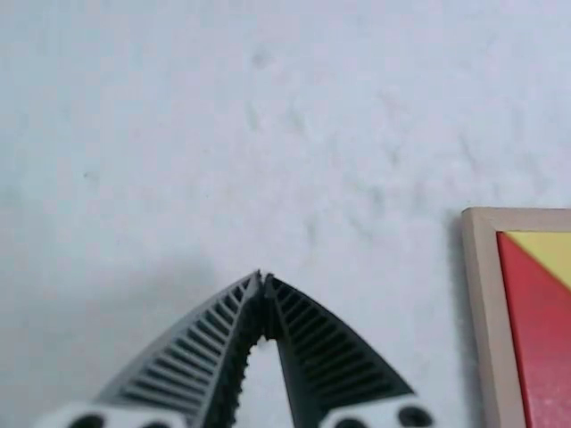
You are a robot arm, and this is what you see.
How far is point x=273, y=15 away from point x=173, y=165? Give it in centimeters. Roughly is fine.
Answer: Approx. 8 cm.
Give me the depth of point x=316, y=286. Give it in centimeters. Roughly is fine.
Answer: Approx. 14 cm.
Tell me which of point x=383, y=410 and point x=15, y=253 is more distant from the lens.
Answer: Point x=15, y=253.
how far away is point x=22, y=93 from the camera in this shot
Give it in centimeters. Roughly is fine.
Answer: Approx. 16 cm.
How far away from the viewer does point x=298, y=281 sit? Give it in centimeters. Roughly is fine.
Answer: Approx. 14 cm.
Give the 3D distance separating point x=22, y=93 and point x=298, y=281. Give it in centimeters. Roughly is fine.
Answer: Approx. 13 cm.
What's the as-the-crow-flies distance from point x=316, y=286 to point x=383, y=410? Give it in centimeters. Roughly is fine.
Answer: Approx. 6 cm.
